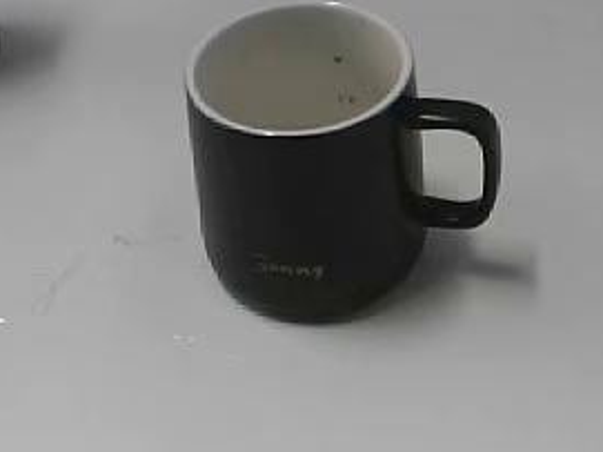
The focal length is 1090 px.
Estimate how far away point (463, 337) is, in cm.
41.2
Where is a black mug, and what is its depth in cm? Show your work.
Location: (299, 228)
Endpoints: (328, 3), (366, 305)
Apparent span = sqrt((366 - 328)^2 + (305 - 3)^2) = 304 px
Physical span ≈ 11.3 cm
Depth = focal length * physical span / apparent span = 1090 * 11.3 / 304 = 40.5 cm
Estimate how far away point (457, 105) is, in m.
0.384
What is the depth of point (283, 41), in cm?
41.6
